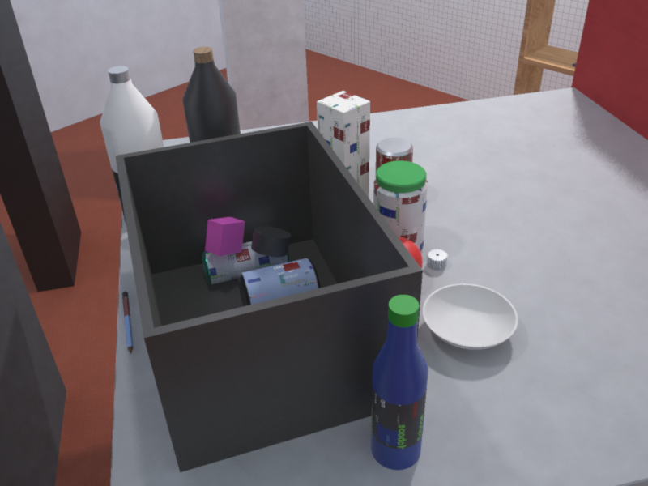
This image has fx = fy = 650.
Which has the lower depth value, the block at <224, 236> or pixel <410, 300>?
pixel <410, 300>
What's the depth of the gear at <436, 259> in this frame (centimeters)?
104.8 centimeters
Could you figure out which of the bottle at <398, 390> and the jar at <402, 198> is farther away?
the jar
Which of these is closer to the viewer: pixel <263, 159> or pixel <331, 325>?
pixel <331, 325>
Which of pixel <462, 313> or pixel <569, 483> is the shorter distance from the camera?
pixel <569, 483>
